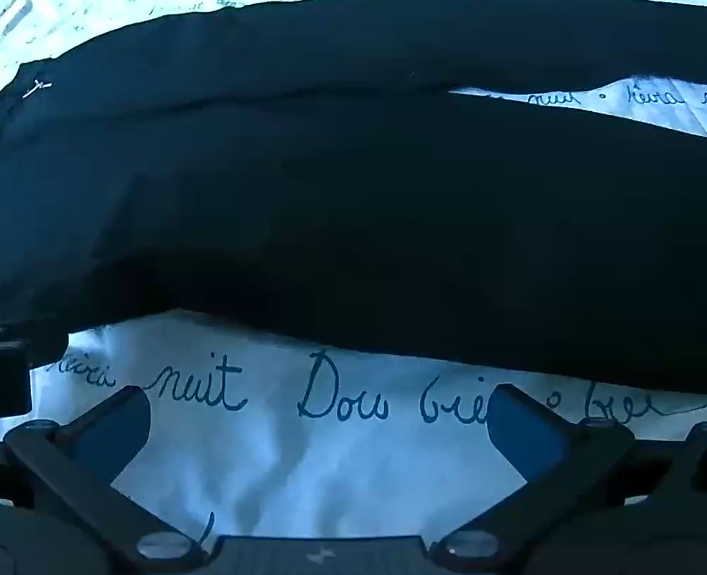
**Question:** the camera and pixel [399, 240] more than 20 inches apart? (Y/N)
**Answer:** N

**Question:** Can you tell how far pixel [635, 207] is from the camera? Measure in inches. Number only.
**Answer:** 8.6

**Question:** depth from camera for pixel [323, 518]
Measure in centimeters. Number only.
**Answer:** 15.8

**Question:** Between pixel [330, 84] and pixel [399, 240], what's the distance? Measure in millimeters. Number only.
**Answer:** 146

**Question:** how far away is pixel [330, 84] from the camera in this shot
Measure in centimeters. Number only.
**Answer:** 31.7

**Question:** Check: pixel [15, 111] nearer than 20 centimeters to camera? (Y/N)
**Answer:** N

